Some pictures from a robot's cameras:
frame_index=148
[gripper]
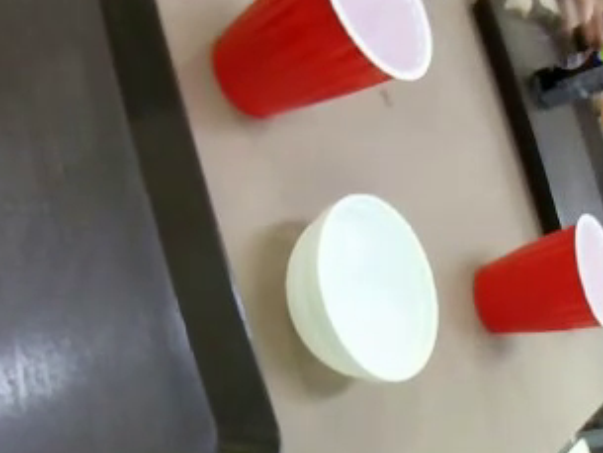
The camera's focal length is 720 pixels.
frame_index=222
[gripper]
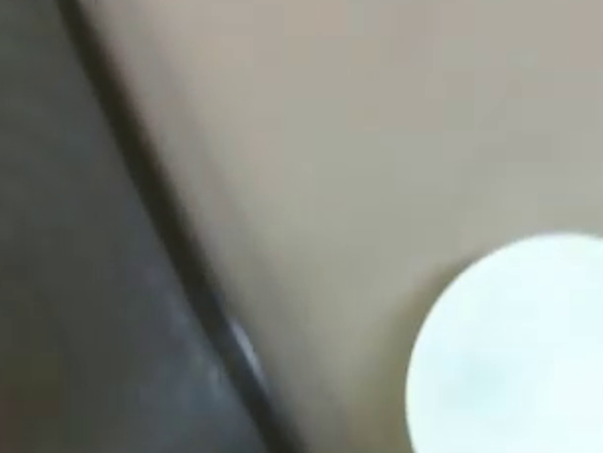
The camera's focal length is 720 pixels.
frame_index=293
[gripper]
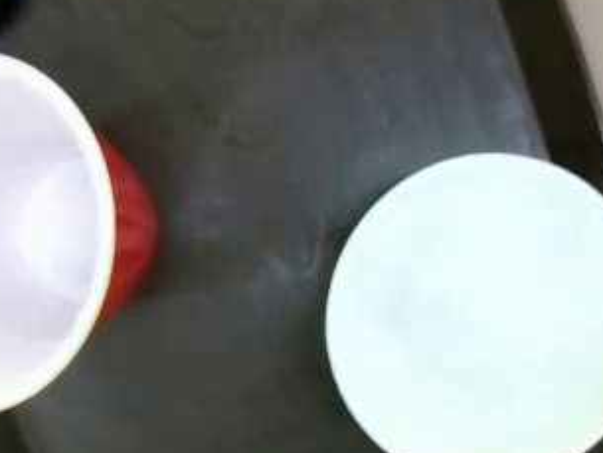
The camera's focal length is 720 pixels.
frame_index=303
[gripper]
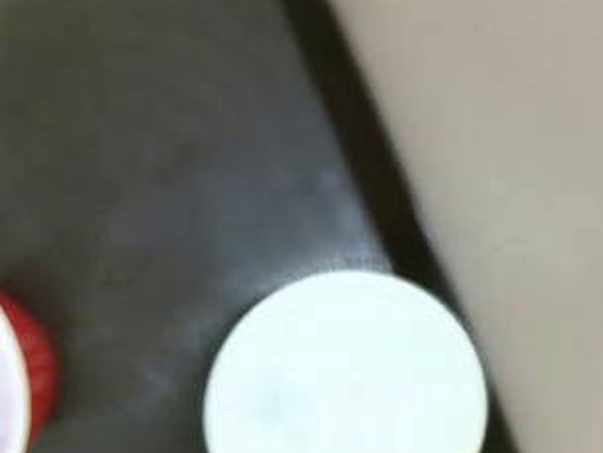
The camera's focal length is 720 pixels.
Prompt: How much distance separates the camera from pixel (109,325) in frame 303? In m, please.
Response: 0.323 m

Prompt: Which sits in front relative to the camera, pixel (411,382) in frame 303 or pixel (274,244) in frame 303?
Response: Pixel (411,382) in frame 303

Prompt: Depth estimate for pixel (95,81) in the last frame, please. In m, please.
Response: 0.331 m

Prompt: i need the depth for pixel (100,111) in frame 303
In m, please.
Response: 0.330 m

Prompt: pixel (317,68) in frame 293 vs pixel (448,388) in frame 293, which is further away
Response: Pixel (317,68) in frame 293

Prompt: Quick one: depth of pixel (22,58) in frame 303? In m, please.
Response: 0.328 m

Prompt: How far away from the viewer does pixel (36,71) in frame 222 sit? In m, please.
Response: 0.289 m

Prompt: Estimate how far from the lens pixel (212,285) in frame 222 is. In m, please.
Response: 0.281 m

